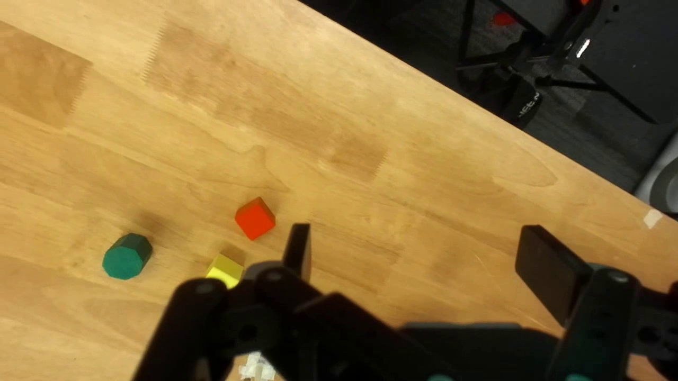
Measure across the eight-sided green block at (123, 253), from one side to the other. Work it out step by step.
Physical size: about 3.8 cm
Edge pixels: (113, 244), (141, 270)
Size in pixels = sqrt((141 - 113)^2 + (270 - 244)^2) = 38 px
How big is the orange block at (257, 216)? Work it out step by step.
Physical size: about 3.7 cm
Edge pixels: (241, 228), (269, 208)
Size in pixels = sqrt((269 - 241)^2 + (228 - 208)^2) = 34 px
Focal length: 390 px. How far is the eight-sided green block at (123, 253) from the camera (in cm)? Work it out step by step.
Distance = focal length * physical size / size in pixels = 390 * 3.8 / 38 = 39.0 cm
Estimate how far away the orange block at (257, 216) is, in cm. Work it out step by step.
Distance = focal length * physical size / size in pixels = 390 * 3.7 / 34 = 42.4 cm
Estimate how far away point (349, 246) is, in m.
0.485
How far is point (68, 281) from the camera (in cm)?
43.8
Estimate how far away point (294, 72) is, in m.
0.418
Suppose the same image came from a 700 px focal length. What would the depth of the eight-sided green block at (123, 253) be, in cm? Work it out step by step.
Distance = focal length * physical size / size in pixels = 700 * 3.8 / 38 = 70.0 cm
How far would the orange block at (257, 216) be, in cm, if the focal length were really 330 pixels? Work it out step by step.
Distance = focal length * physical size / size in pixels = 330 * 3.7 / 34 = 35.9 cm
